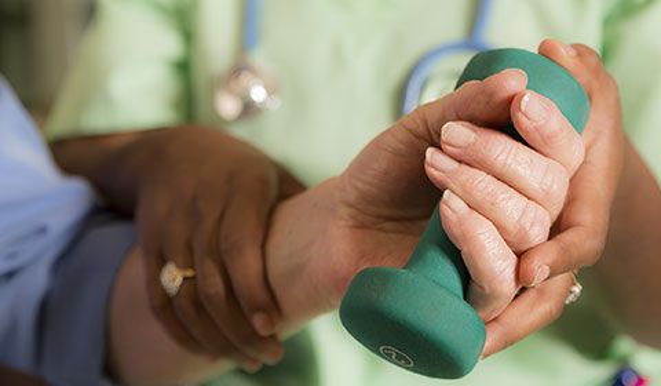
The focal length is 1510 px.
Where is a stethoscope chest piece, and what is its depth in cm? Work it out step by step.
Location: (245, 91)
Edges: (215, 106), (274, 79)
Size in the image = √((274 - 215)² + (106 - 79)²) = 65 px
Physical size ≈ 4.5 cm
Distance from the camera = focal length × physical size / size in the image = 1510 × 4.5 / 65 = 104.5 cm
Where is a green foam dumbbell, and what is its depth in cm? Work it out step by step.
Location: (437, 266)
Edges: (393, 360), (544, 59)
Size in the image = √((544 - 393)² + (360 - 59)²) = 337 px
Physical size ≈ 15.3 cm
Distance from the camera = focal length × physical size / size in the image = 1510 × 15.3 / 337 = 68.6 cm
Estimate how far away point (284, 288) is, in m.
0.917
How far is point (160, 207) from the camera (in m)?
1.030
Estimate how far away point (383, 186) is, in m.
0.801
